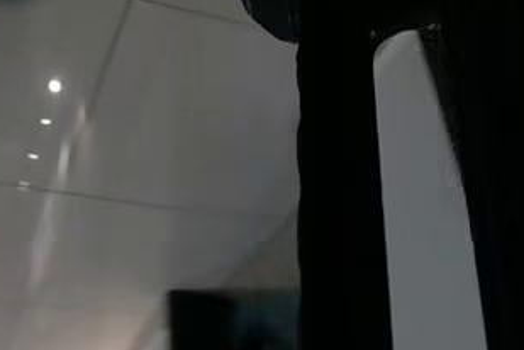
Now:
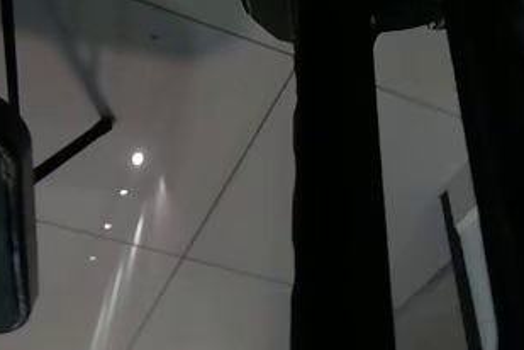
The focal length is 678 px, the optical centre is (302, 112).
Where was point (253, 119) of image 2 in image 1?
[98, 57]
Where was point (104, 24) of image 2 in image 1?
out of view
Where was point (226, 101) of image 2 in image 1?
[67, 41]
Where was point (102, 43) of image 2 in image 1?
out of view
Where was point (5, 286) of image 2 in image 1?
out of view
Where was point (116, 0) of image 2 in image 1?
out of view
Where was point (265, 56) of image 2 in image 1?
out of view
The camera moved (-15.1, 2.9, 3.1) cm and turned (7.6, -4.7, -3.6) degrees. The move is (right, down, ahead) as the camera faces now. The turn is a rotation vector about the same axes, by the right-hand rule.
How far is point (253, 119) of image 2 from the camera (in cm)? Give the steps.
Same point in image 1: (98, 57)
Lens distortion: small
Without the rotation = (98, 57) rotated by (-7.6, 4.7, 3.6) degrees = (159, 137)
Shift in x = 159 − 253 = -94 px
Pixels from centre = 159 − 302 = -143 px
Depth = (focal length × move right − pixels from centre × move ahead) / shift = (678 × (-15.1) − (-143) × 3.1) / (-94) = (-10237.8 − (-443.3)) / (-94) = -9794.5 / (-94) = 104.2 cm
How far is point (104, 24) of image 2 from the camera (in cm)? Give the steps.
Same point in image 1: out of view, so can't triangulate
Estimated depth ≈ 90.7 cm
